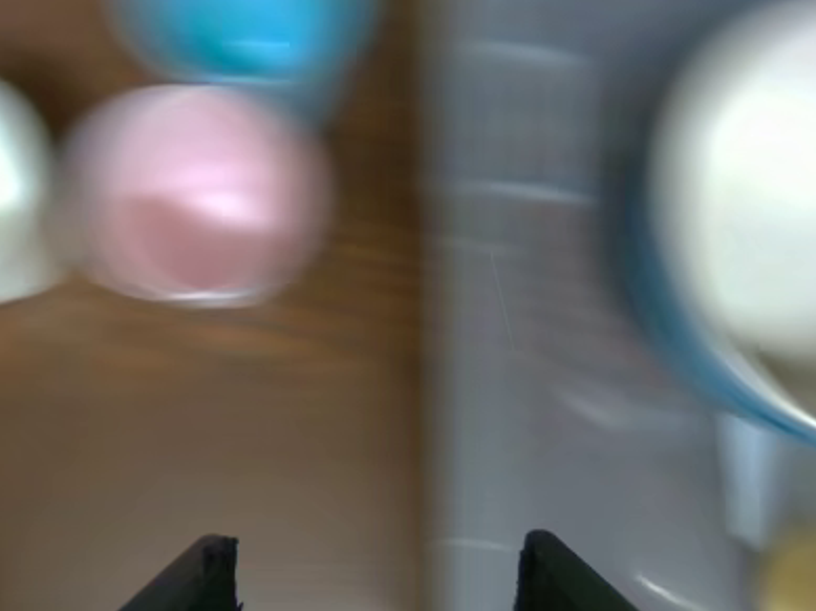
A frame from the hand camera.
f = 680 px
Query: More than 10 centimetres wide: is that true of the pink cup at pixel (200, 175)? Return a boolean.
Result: false
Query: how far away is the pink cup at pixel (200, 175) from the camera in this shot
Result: 23.9 centimetres
